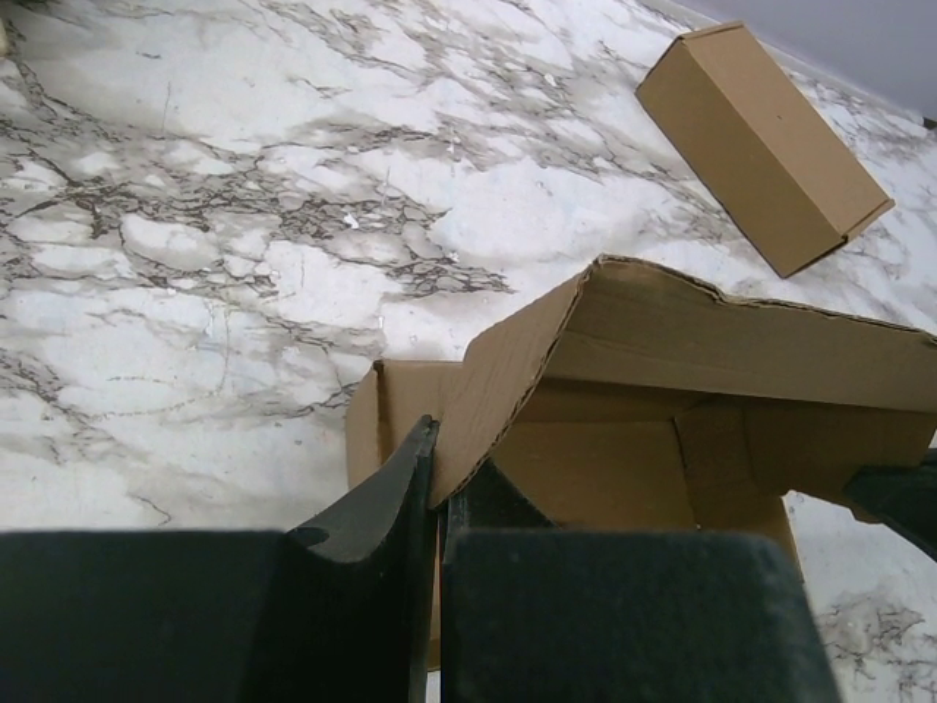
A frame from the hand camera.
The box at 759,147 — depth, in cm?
About 38.5 centimetres
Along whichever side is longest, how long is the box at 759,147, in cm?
About 17.9 centimetres
